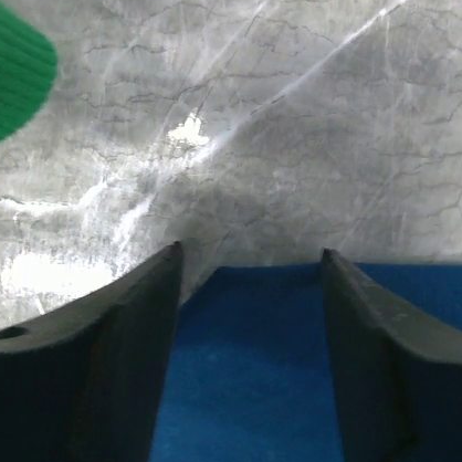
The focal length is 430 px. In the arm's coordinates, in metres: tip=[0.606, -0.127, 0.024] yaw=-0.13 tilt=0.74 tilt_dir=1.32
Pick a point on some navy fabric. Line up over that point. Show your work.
Navy fabric: at (249, 398)
Spot straight below the gripper: (249, 252)
Gap right in the picture ≈ 0.000 m
Gap up in the picture ≈ -0.056 m
Picture right, in the arm's axes = (cos(yaw), sin(yaw)) = (cos(-0.13), sin(-0.13)) = (0.992, -0.130)
Picture up, in the arm's axes = (-sin(yaw), cos(yaw)) = (0.130, 0.992)
Move = gap right × picture right + gap up × picture up = 0.000 × (0.992, -0.130) + (-0.056) × (0.130, 0.992) = (-0.007, -0.056) m
Goal = tip + move = (0.606, -0.127) + (-0.007, -0.056) = (0.599, -0.183) m
Length of the move = √((-0.007)² + (-0.056)²) = 0.056 m
Lined up already (within 0.02 m)? 0.056 ≥ 0.02, so no
